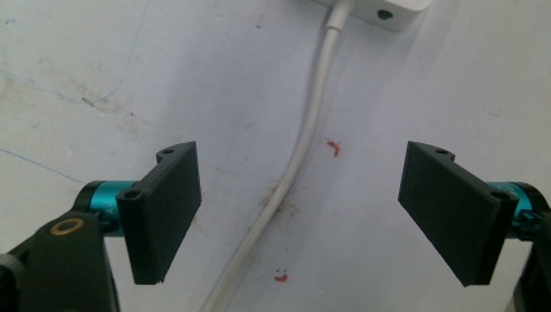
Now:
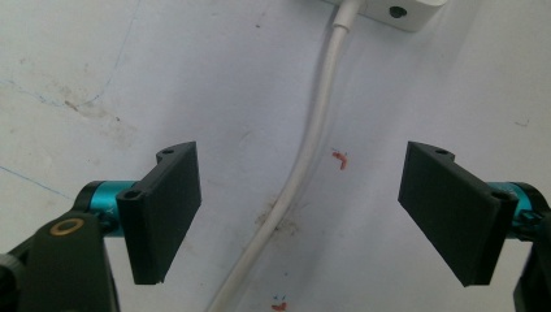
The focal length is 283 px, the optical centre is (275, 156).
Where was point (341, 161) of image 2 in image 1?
[334, 149]
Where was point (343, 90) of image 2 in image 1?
[336, 85]
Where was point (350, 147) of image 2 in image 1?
[342, 137]
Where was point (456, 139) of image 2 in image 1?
[437, 128]
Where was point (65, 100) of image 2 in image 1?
[82, 97]
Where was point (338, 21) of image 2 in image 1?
[331, 23]
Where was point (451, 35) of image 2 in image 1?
[433, 34]
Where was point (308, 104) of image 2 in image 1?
[305, 98]
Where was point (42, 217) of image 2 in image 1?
[65, 204]
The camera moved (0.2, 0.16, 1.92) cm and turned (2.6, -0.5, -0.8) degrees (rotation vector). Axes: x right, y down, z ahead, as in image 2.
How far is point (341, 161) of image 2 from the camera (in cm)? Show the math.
Same point in image 1: (334, 149)
Lens distortion: small
With the camera's turn undone = (334, 149) rotated by (-2.6, 0.5, 0.8) degrees = (337, 163)
Shift in x = 337 − 341 = -4 px, too small to triangulate
Estimated depth ≈ 16.7 cm
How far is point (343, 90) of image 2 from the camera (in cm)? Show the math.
Same point in image 1: (336, 85)
Lens distortion: small
With the camera's turn undone = (336, 85) rotated by (-2.6, 0.5, 0.8) degrees = (339, 99)
Shift in y = 99 − 90 = 9 px, too small to triangulate
Estimated depth ≈ 16.6 cm
